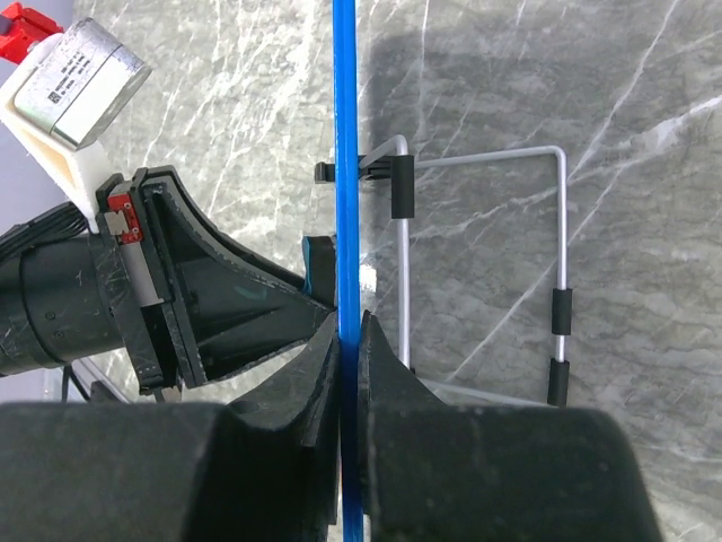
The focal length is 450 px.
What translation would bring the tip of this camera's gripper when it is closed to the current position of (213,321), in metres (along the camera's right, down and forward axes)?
(-0.070, 0.007, 0.064)

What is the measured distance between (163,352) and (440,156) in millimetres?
203

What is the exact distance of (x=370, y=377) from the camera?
9.0cm

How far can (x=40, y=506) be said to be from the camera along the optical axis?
30 millimetres

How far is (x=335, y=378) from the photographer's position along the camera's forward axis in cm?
9.7

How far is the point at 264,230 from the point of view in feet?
1.318

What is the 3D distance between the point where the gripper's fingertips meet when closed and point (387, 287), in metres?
0.178

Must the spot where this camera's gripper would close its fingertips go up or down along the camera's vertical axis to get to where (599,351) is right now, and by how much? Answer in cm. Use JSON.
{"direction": "down", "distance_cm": 2.8}

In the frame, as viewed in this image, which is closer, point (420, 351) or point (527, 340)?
point (527, 340)

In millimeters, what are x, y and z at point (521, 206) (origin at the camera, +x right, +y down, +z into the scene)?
(91, -38, 264)

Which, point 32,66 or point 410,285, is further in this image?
point 410,285

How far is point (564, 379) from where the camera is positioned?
255mm

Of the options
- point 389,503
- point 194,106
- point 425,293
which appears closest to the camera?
point 389,503

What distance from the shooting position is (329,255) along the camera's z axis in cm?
23.1

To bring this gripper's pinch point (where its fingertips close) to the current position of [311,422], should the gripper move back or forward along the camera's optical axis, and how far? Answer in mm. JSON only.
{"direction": "back", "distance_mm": 87}

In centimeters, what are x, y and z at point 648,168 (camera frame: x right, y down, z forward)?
(14.2, -5.1, 22.5)

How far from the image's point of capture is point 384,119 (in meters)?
0.317

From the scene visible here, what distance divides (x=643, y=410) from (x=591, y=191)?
0.121 metres

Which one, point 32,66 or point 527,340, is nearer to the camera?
point 32,66

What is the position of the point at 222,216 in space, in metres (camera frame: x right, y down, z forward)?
(-0.146, -0.052, 0.438)

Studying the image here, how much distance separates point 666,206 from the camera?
22.1 centimetres

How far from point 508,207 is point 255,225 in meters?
0.236

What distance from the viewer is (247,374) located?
17.08 inches

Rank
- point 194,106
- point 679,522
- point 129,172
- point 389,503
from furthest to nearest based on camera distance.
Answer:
point 129,172 → point 194,106 → point 679,522 → point 389,503

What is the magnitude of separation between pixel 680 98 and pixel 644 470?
193mm

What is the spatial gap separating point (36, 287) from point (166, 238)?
0.056 m

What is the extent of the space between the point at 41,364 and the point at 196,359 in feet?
0.216
